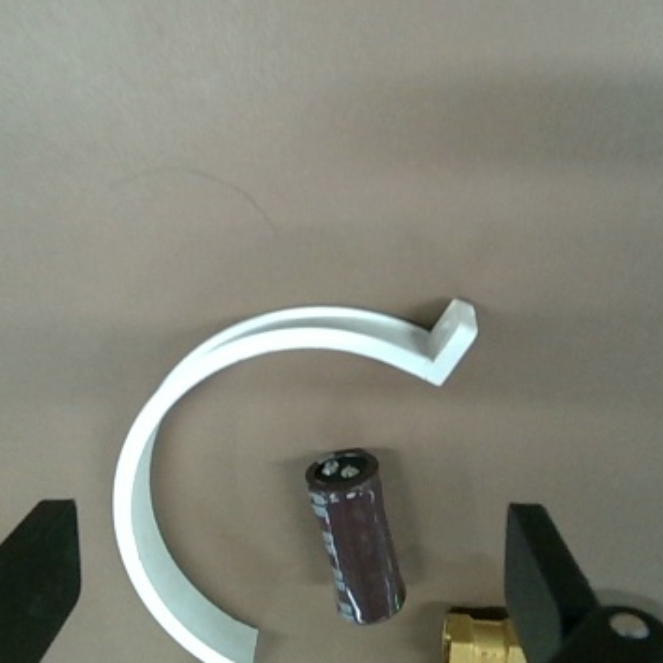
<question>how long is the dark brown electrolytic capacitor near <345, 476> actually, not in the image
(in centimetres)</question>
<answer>It's 6.7 centimeters long.</answer>
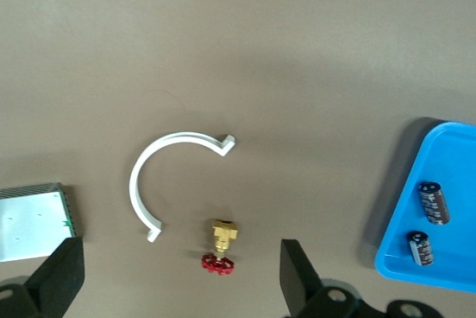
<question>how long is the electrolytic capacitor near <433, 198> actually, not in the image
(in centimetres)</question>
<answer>It's 6.5 centimeters long.</answer>
